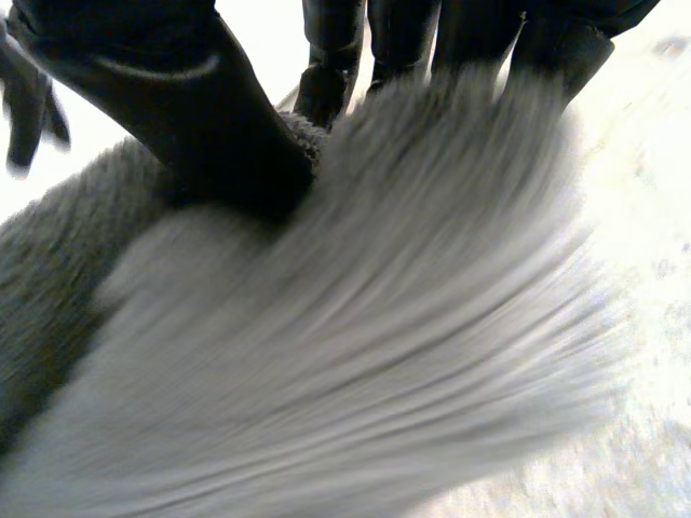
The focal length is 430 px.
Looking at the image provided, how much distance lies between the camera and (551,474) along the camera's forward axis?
505 mm

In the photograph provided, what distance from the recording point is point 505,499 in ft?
1.661

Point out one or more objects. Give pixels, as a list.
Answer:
- towel (325, 357)

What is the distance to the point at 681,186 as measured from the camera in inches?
22.18

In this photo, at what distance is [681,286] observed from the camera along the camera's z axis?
1.756 feet

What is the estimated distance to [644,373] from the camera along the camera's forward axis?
516 millimetres

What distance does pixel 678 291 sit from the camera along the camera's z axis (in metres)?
0.534

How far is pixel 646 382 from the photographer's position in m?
0.512

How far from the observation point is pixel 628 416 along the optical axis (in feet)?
1.664
